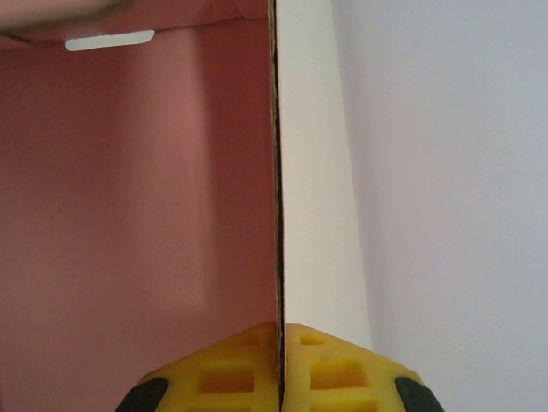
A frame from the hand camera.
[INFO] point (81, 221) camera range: 16.6 cm.
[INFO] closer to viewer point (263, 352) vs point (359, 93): Point (263, 352).
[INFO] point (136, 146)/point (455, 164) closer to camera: Point (136, 146).
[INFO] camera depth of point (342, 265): 44.3 cm.
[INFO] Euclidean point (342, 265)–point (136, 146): 33.1 cm.
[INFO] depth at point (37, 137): 16.6 cm.
